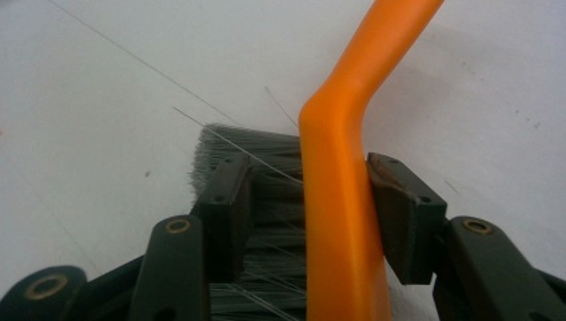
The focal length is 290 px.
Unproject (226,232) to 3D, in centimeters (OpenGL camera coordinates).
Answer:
(-1.4, -1.8, -7.3)

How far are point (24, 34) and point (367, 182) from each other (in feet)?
0.852

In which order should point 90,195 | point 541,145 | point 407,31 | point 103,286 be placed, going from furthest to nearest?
point 90,195, point 541,145, point 407,31, point 103,286

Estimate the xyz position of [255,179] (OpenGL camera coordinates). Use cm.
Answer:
(-1.0, -0.7, -11.4)

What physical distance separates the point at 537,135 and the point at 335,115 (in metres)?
0.095

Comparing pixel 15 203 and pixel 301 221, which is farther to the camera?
pixel 15 203

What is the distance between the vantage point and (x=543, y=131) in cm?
12.1

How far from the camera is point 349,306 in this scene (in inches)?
2.80

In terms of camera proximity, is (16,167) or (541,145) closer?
(541,145)

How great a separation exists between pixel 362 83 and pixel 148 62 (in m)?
0.136

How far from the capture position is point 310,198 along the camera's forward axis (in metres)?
0.086

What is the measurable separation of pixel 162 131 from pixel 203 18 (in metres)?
0.083

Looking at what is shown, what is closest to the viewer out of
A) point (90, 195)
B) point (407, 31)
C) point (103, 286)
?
point (103, 286)

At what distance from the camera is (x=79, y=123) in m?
0.163

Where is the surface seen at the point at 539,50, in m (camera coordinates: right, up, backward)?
(0.123, 0.053, -0.137)

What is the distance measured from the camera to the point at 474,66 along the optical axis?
13.9 centimetres

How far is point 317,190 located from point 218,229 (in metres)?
0.031

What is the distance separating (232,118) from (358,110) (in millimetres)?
72

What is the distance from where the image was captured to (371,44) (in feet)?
0.317

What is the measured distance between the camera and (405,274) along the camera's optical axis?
0.073 m

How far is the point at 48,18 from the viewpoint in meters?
0.210

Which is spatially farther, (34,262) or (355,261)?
(34,262)

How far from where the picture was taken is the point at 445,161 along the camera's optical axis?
0.123m
